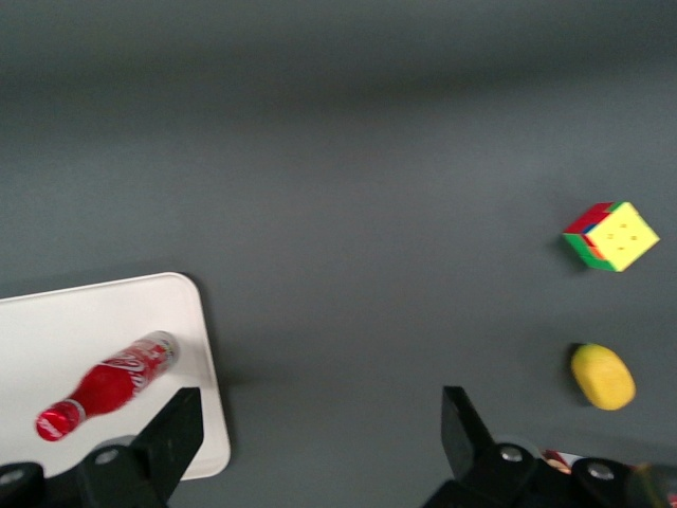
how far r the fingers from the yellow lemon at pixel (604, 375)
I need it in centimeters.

44.6 cm.

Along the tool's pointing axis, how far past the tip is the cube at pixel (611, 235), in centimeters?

29.6 cm.

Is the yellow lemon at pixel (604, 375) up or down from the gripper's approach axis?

Down.

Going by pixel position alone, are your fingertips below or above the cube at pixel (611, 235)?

Below.

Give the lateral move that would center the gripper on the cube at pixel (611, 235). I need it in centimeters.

Right 30.2 cm.

